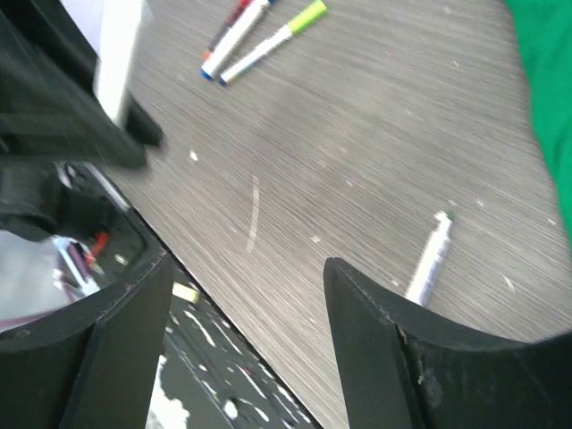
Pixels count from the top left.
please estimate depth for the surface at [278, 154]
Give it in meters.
About 0.394m.

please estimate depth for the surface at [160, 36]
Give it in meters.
About 0.533m.

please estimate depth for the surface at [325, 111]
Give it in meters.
About 0.379m.

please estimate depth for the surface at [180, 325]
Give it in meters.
About 0.399m.

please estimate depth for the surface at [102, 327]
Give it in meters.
About 0.080m.

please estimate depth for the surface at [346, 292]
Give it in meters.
About 0.117m.

